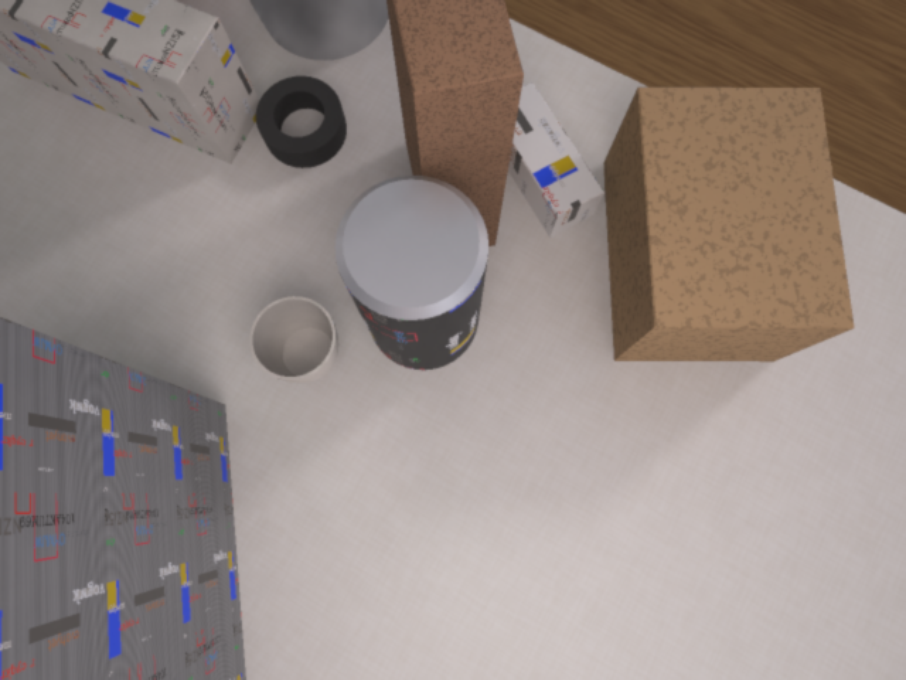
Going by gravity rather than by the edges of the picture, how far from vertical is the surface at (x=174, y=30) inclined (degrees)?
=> 90
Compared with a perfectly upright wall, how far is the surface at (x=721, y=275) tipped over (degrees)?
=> 90
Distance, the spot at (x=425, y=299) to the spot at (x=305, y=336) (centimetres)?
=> 13.8
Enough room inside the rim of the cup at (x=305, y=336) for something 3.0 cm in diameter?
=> yep
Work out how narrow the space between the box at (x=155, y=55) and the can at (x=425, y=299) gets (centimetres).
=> 12.8
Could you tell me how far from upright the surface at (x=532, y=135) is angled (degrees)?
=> 90
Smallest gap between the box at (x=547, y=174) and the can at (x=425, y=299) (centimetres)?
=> 6.1
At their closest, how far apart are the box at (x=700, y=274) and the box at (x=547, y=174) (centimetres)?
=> 0.8
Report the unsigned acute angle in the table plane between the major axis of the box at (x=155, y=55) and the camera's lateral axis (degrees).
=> 24
